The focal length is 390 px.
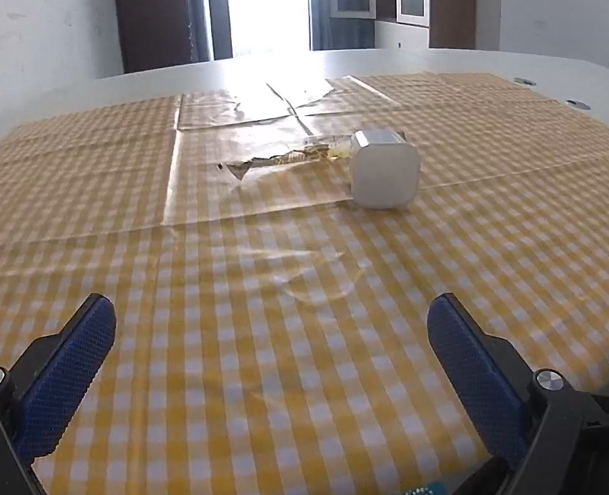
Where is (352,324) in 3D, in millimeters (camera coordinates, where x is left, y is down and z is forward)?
(-31, 50, 249)

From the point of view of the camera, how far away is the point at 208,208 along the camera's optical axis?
1.215 feet

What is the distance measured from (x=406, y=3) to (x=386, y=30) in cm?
40.5

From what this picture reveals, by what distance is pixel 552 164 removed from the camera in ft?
1.447

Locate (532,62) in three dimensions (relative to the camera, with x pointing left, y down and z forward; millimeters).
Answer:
(-875, -645, 1147)

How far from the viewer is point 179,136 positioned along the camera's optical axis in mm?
538

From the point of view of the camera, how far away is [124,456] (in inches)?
6.55

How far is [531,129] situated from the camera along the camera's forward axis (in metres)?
0.548

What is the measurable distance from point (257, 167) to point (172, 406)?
1.015 ft

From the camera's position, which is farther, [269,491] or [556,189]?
[556,189]

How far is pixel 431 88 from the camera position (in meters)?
0.754

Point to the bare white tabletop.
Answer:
[582, 78]

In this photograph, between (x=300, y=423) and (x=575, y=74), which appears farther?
(x=575, y=74)

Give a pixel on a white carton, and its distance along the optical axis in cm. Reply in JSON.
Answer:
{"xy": [384, 177], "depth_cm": 34.3}

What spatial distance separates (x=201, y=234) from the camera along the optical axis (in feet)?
1.095

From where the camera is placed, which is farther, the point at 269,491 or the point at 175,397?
the point at 175,397

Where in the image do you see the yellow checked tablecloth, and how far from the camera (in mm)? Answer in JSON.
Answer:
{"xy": [203, 280], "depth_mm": 284}

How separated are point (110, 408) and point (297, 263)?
173 mm

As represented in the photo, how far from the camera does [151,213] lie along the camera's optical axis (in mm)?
362

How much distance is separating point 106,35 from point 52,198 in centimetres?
189.8
